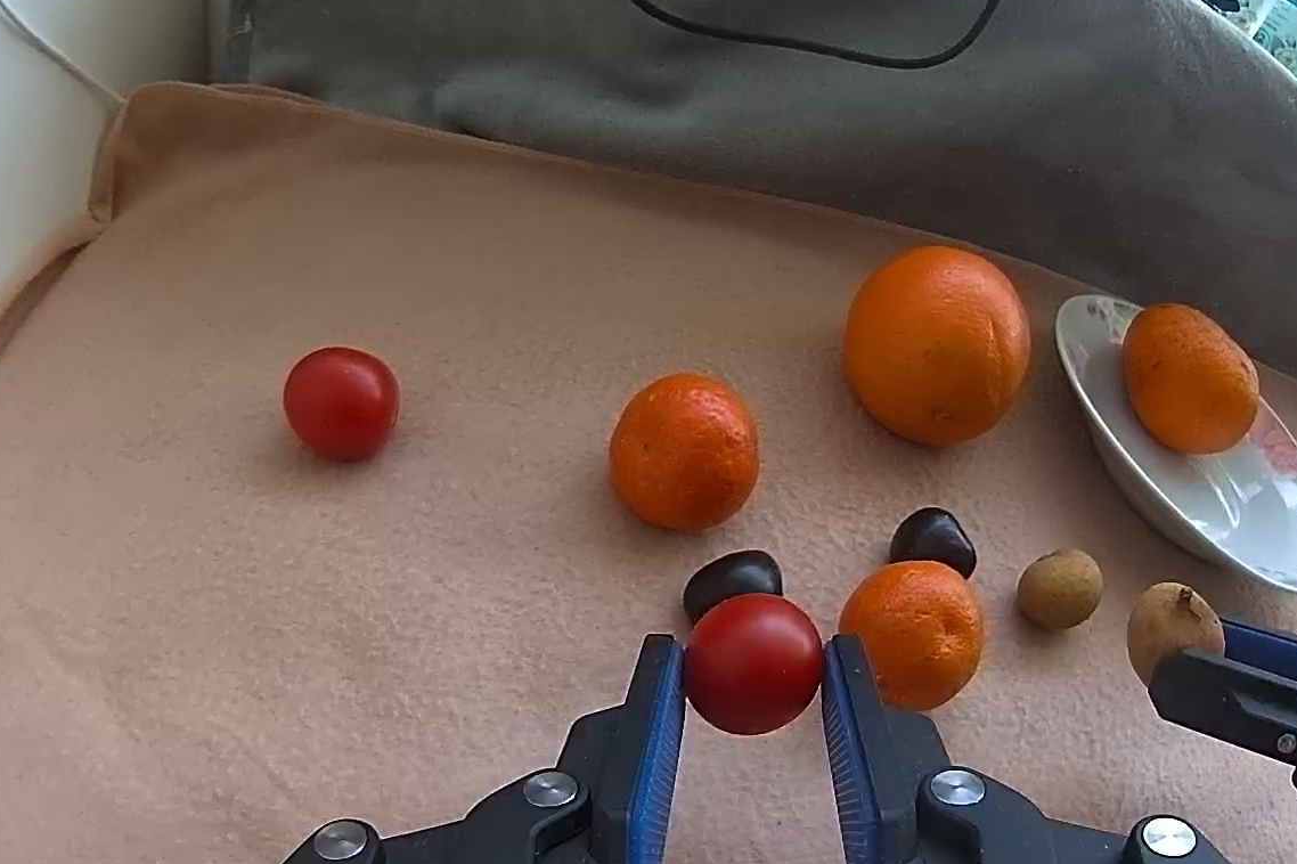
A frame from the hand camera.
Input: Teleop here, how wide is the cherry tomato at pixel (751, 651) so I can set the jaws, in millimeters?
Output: 23
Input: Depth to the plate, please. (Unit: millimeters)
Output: 277
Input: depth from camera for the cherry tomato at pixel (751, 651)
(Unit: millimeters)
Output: 112
